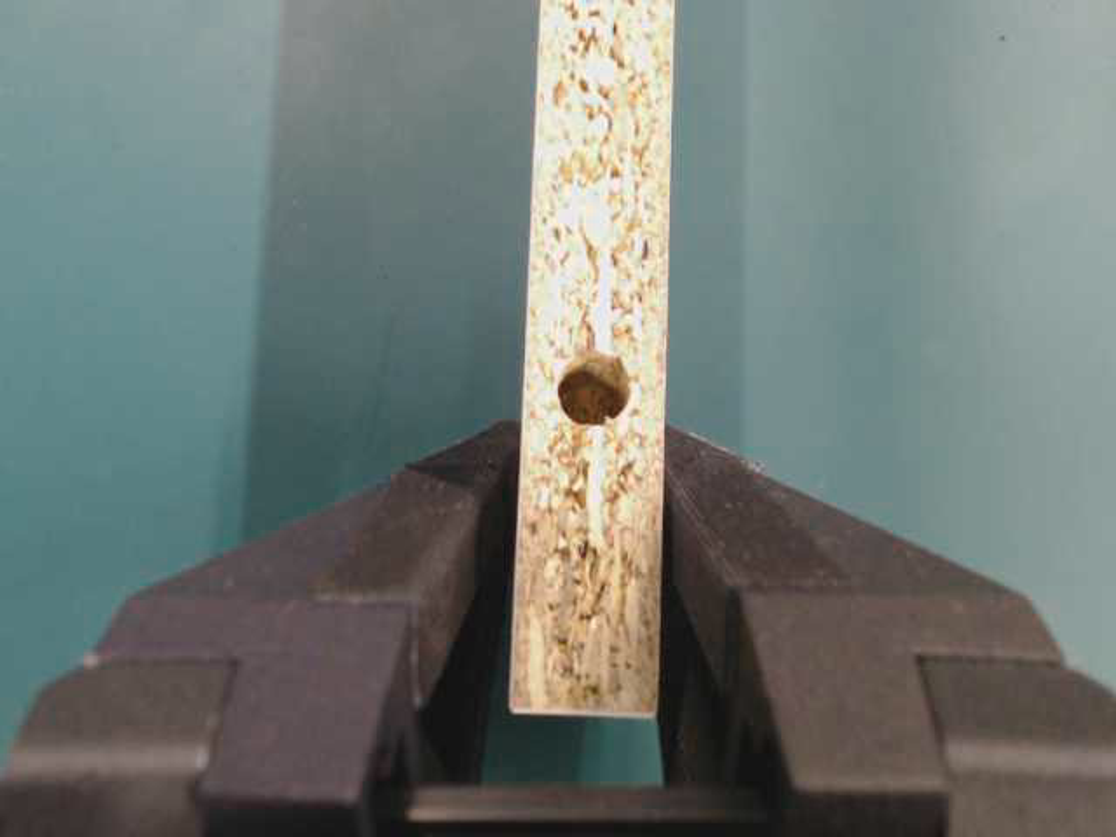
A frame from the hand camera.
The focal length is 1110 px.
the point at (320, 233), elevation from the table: 0 cm
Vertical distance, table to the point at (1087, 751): 10 cm
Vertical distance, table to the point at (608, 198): 5 cm
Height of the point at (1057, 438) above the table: 0 cm
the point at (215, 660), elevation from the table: 10 cm
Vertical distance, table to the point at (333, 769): 10 cm
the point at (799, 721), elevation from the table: 10 cm
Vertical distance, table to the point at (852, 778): 10 cm
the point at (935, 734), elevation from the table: 10 cm
